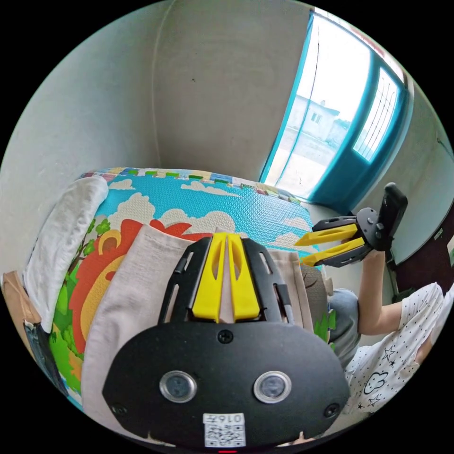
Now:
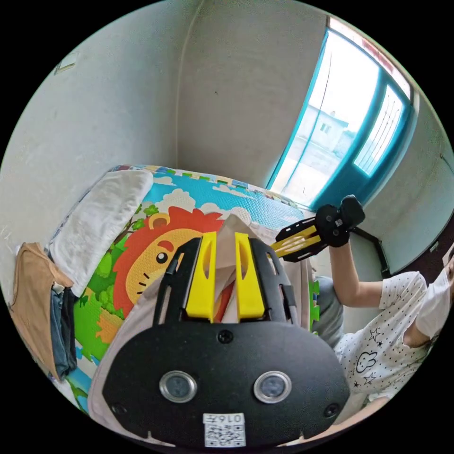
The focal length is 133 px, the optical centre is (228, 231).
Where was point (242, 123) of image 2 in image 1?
[226, 111]
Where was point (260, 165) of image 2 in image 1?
[250, 156]
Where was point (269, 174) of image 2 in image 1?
[261, 166]
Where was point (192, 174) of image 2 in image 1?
[157, 172]
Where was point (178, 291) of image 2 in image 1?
on the gripper
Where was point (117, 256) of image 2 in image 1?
[71, 289]
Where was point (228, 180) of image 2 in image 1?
[205, 175]
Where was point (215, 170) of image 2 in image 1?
[199, 164]
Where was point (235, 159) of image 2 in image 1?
[222, 152]
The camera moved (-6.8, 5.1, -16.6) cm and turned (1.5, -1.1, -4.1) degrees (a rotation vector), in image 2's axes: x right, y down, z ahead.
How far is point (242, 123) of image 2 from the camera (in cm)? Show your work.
Same point in image 1: (226, 111)
Lens distortion: too large to triangulate
Depth by eye ≈ 115.3 cm
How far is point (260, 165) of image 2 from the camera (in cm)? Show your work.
Same point in image 1: (250, 156)
Lens distortion: too large to triangulate
Depth by eye ≈ 162.2 cm
